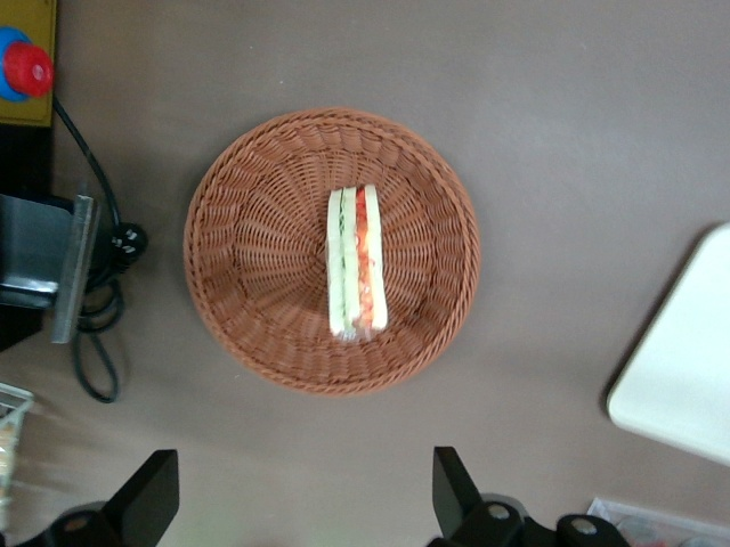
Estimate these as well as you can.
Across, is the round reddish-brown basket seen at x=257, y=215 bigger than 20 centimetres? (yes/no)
yes
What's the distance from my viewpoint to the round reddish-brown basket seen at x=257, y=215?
Depth: 459 millimetres.
